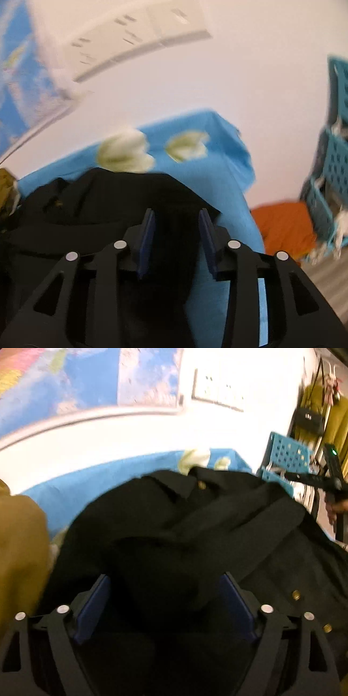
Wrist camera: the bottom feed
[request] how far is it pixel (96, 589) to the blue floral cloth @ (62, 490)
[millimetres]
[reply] 241 millimetres
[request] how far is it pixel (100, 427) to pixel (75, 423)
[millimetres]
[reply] 50 millimetres
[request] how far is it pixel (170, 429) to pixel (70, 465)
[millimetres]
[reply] 233 millimetres
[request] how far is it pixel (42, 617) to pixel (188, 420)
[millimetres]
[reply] 436 millimetres
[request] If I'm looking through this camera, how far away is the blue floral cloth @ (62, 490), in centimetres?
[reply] 24.5 centimetres
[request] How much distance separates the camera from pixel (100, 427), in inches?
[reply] 9.6 inches
